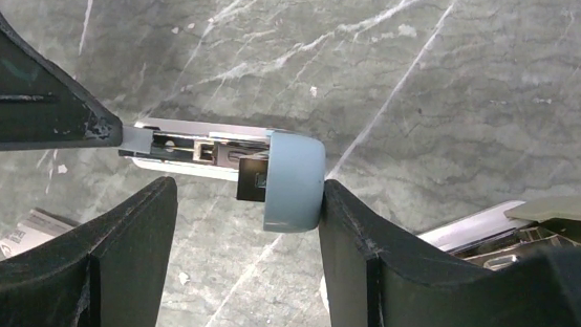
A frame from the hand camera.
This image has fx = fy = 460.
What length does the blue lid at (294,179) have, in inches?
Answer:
1 inch
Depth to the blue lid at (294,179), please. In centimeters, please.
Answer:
12 centimeters
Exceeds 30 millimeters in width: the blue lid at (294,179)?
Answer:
no
